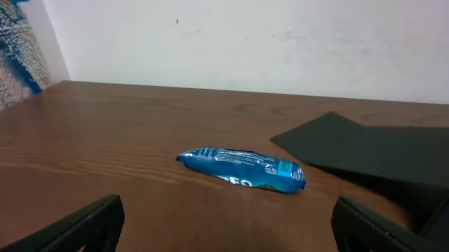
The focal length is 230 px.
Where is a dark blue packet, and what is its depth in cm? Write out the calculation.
Location: (251, 169)
Endpoints: (178, 156), (304, 178)
Span in pixels = √((304 − 178)² + (178 − 156)²) = 128 px
Actual span ≈ 17.8 cm
Distance = focal length × actual span / span in pixels = 230 × 17.8 / 128 = 32.0 cm
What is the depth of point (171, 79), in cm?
63.7
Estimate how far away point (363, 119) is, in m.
0.503
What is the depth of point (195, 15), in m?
0.545
